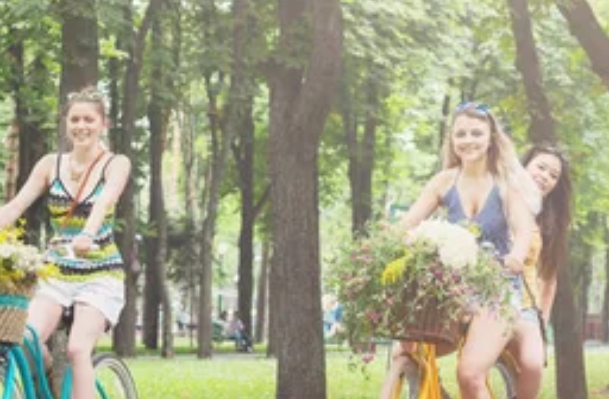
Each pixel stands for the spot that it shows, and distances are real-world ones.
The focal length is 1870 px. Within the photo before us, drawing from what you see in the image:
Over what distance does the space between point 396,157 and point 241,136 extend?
7214 mm

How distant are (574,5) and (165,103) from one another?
689 inches

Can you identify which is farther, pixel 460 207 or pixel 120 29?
pixel 120 29

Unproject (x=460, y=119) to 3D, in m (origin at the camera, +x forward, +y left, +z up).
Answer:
(8.91, -0.74, 0.38)

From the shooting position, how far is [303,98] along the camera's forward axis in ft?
52.5

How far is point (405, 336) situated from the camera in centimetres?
834

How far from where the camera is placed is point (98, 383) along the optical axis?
385 inches

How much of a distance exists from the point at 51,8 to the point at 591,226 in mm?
43351

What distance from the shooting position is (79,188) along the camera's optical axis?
9426 millimetres

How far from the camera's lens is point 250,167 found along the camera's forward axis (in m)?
46.5

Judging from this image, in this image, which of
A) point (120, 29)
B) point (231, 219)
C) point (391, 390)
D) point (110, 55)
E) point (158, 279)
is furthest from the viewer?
point (231, 219)

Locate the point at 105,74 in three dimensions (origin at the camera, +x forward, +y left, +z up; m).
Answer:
(38.69, 4.12, 2.59)

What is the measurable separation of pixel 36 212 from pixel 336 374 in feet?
21.8

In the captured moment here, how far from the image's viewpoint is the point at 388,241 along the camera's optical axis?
8495 millimetres

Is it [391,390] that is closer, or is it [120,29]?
[391,390]

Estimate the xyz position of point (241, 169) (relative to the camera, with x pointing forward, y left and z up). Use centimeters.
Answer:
(4694, 158, 75)

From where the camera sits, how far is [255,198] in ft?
167

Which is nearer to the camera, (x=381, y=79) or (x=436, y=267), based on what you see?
(x=436, y=267)

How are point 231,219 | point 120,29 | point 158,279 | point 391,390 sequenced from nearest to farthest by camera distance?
point 391,390 < point 120,29 < point 158,279 < point 231,219

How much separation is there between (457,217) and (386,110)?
34.2 metres

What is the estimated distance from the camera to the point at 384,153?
49.8 m

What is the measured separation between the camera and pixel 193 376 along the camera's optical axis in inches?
1057

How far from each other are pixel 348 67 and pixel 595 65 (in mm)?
16672
